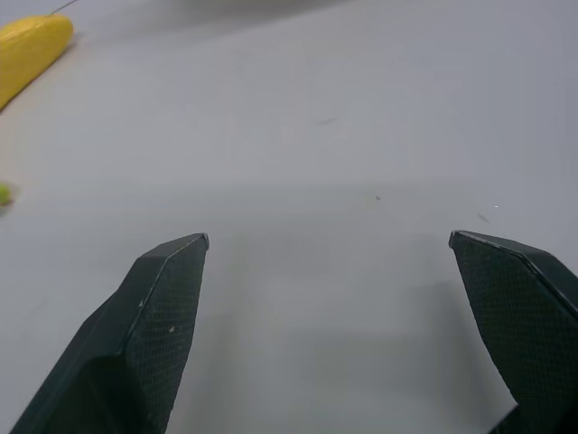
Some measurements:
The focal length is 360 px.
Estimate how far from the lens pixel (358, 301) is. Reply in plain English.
It's about 0.106m away.

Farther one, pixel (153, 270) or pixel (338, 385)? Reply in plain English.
Pixel (338, 385) is the more distant one.

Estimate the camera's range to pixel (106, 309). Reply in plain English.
Somewhere near 0.062m.

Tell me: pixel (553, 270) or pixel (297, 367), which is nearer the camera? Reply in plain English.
Pixel (553, 270) is nearer.

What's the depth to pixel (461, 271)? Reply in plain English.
I'd estimate 0.092m.

